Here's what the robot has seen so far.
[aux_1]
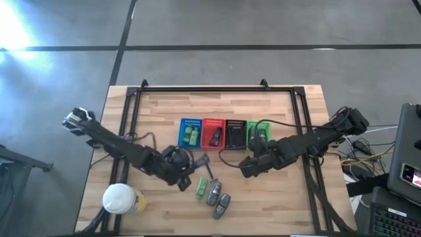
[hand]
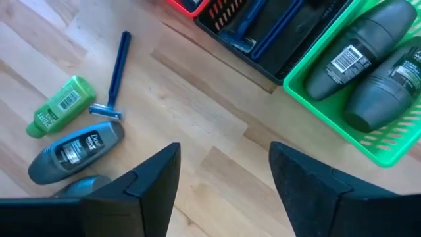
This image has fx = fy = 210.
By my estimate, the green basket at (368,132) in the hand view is 20.1 cm from the camera.
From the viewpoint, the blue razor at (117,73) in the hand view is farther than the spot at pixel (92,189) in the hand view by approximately 4.3 cm.
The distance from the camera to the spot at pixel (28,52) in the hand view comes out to 30.9 cm.
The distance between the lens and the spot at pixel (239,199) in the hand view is 24.9 cm.
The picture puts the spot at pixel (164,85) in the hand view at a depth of 27.2 cm.
